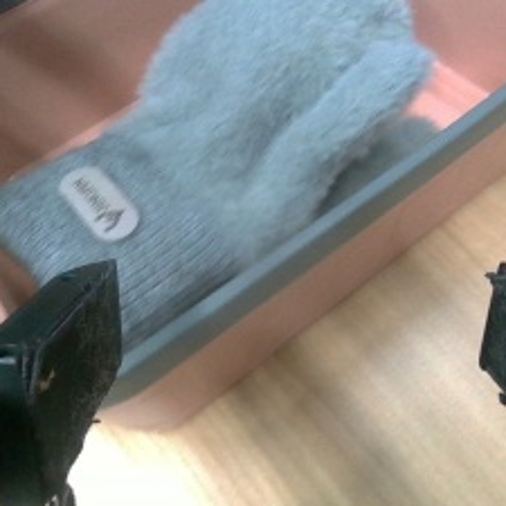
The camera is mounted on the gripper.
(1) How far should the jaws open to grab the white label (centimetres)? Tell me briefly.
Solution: roughly 1.6 cm
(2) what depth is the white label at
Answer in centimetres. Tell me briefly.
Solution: Somewhere near 16.9 cm.
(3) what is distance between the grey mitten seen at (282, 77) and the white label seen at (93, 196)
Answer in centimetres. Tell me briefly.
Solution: About 8.4 cm.
